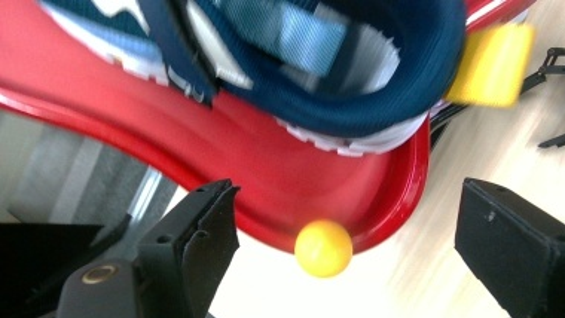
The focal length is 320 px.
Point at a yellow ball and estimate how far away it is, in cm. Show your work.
Position in the image: (323, 247)
Endpoints: (295, 248), (353, 248)
Size in the image = 353 - 295 = 58 px
Real size ~ 3.1 cm
Distance from the camera = focal length * real size / size in the image = 320 * 3.1 / 58 = 17.1 cm
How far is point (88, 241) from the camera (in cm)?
130.6
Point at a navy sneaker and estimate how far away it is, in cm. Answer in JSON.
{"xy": [320, 67], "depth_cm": 13.6}
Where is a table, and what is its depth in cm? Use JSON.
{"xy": [415, 296], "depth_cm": 48.2}
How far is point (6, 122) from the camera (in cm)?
144.6
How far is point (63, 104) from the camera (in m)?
0.173
